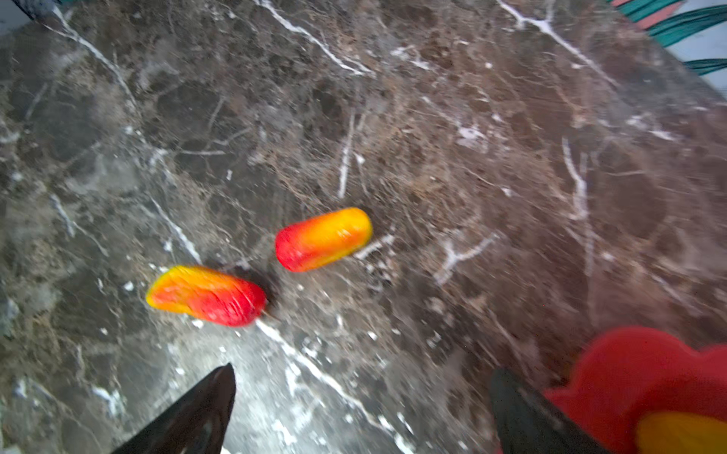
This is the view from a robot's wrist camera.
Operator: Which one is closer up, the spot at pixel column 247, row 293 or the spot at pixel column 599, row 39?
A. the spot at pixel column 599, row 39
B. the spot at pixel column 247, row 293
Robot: B.
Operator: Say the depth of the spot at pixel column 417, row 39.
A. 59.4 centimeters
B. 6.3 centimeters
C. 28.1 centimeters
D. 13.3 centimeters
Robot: C.
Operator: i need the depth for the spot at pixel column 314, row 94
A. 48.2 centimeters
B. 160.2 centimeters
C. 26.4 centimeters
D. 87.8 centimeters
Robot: C.
